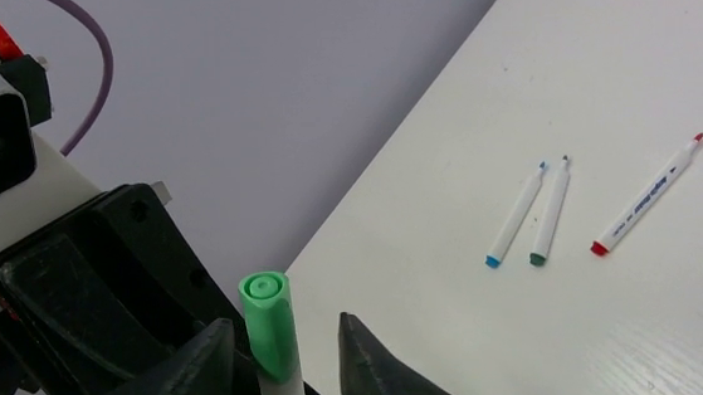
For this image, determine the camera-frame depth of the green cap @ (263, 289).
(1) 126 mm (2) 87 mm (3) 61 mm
(1) 126 mm
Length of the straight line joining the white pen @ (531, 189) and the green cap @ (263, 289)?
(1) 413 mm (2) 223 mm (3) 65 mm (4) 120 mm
(1) 413 mm
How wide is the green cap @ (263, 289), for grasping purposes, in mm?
12 mm
